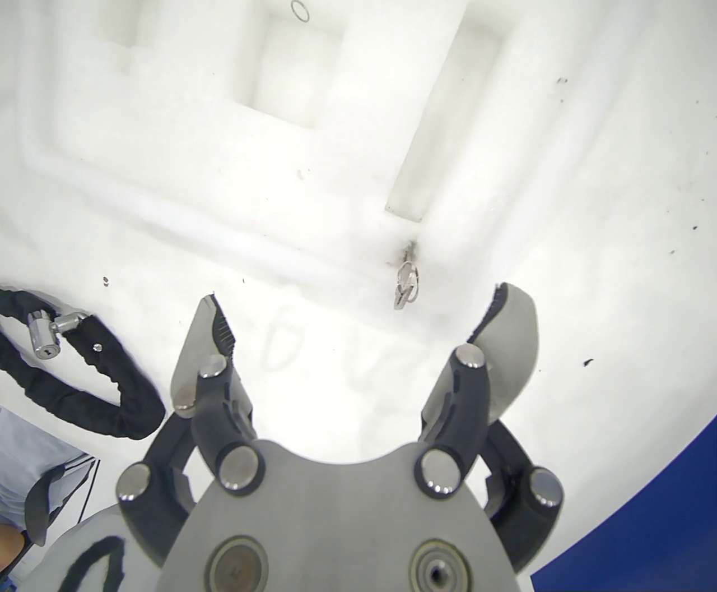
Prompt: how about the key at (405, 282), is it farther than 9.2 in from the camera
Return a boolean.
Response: false

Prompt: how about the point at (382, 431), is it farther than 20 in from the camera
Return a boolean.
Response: false

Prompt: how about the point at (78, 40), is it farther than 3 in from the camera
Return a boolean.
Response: true

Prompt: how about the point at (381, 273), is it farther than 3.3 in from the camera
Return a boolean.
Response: true

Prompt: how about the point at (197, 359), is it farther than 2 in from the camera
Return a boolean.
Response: true

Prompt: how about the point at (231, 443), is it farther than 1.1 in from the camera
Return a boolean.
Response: true

